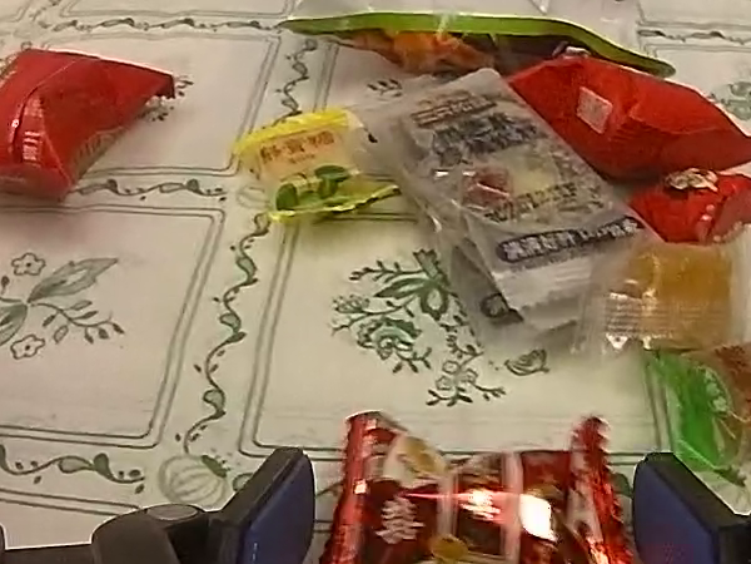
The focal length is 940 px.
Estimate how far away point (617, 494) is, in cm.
17.0
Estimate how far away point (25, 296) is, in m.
0.205
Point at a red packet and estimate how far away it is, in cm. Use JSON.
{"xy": [636, 124], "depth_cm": 22.0}
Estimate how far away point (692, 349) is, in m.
0.187
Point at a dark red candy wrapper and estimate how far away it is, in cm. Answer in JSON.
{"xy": [38, 124], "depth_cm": 21.4}
